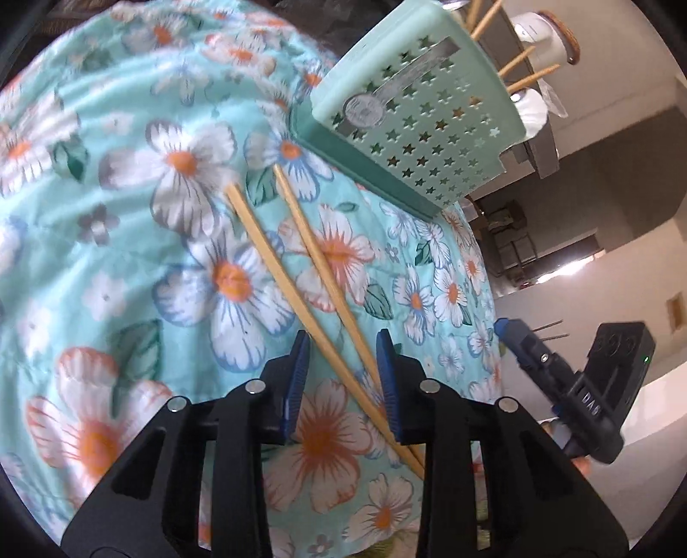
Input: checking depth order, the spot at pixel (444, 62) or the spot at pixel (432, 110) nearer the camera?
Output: The spot at pixel (444, 62)
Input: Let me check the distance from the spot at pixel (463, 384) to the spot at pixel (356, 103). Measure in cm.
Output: 26.5 cm
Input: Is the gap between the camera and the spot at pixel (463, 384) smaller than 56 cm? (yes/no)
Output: Yes
